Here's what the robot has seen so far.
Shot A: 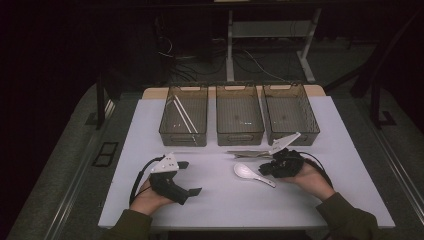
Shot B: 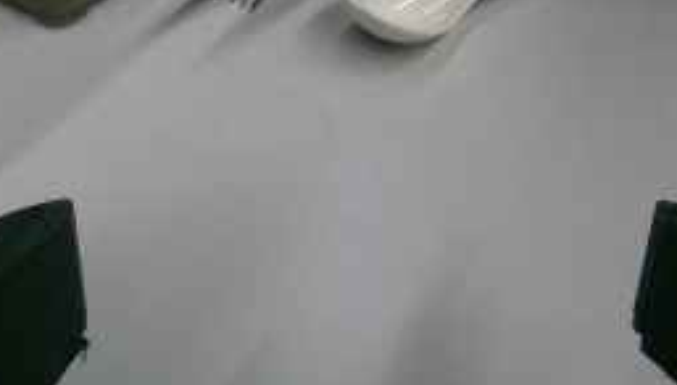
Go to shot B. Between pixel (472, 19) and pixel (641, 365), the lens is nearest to pixel (641, 365).
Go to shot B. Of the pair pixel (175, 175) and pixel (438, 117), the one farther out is pixel (438, 117).
